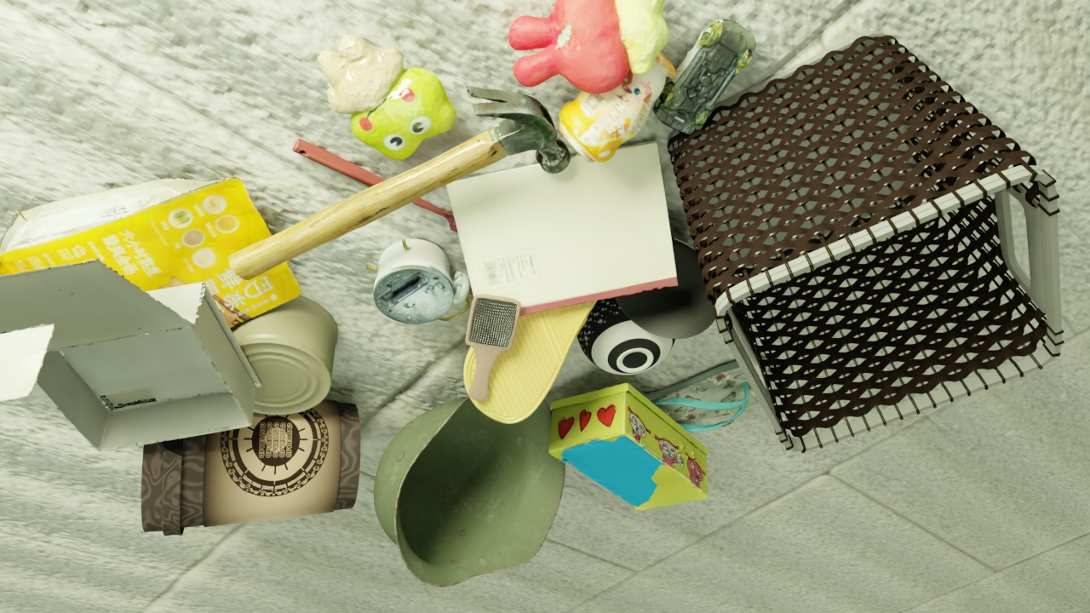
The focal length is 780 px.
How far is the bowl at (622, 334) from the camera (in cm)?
91.3
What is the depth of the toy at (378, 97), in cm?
66.9
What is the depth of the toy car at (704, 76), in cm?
69.4
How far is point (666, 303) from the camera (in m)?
0.817
